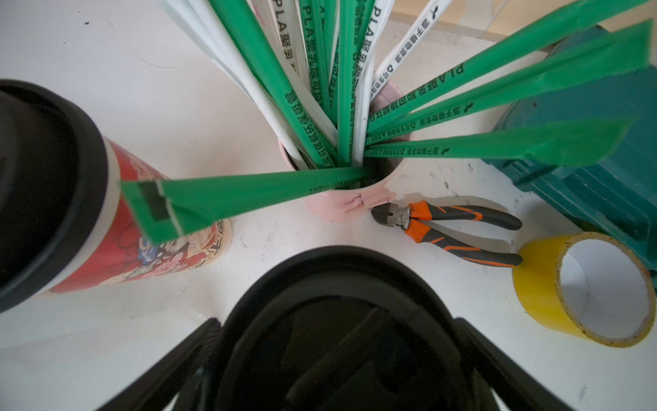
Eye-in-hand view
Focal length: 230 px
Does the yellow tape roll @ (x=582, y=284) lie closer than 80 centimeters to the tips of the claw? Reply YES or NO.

YES

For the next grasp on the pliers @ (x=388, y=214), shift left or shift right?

right

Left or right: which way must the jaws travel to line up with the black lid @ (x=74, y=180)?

left

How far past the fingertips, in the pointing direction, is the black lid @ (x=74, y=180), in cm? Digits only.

1.6

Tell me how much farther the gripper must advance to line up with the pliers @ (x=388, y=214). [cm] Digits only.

15.6

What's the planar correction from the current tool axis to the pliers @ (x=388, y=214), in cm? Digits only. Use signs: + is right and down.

(5.8, 3.6)

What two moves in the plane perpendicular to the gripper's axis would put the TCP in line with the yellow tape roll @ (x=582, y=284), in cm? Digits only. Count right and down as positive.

(26.8, 9.8)

